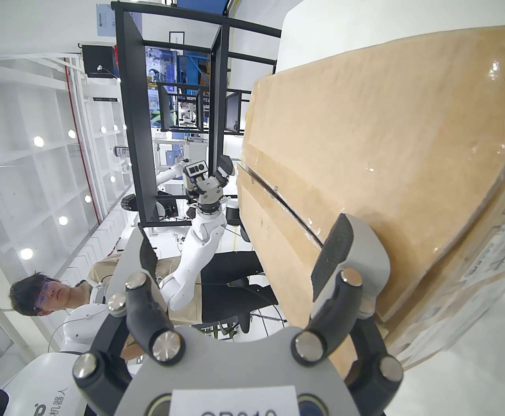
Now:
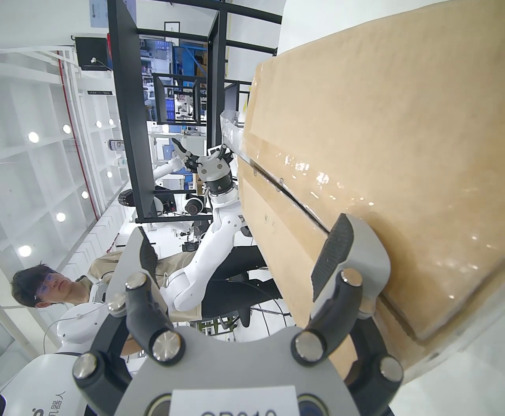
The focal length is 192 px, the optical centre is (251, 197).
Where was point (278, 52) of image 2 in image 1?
[277, 66]
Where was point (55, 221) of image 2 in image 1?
[57, 224]
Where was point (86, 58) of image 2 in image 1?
[92, 66]
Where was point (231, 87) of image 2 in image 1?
[233, 96]
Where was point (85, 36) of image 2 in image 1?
[91, 44]
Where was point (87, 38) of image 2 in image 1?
[94, 46]
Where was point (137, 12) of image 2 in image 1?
[143, 24]
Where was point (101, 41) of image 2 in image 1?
[108, 49]
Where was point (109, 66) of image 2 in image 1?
[114, 74]
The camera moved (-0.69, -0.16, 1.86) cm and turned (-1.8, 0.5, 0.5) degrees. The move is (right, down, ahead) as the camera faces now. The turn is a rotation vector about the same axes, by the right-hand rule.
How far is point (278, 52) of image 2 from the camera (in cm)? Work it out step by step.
Same point in image 1: (277, 66)
Lens distortion: small
With the camera's turn undone = (277, 66) rotated by (1.8, -0.5, -0.5) degrees = (275, 57)
Disparity in y = 57 - 52 = 5 px, too small to triangulate
Depth ~ 53.5 cm
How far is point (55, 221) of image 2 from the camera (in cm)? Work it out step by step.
Same point in image 1: (57, 224)
Lens distortion: too large to triangulate
Depth ~ 373.0 cm
